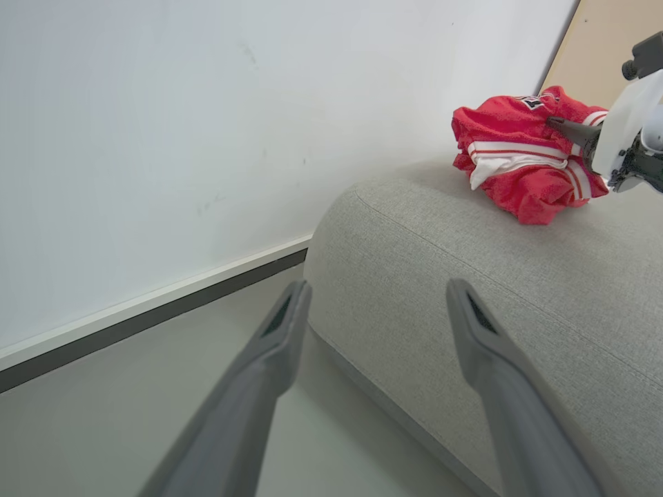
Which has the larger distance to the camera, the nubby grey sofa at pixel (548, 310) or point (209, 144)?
Point (209, 144) is more distant.
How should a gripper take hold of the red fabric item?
Pinch a raised fold of the cloth and lift it gently so that it doesn't snag or slip.
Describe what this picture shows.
A robot gripper's two grey fingers point toward a grey upholstered seat against a white wall, where another gripper at the right is touching a crumpled red and white garment.
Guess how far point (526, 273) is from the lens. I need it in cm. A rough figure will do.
About 33cm.
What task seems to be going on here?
A robot seems to be picking up or arranging a piece of clothing on the sofa.
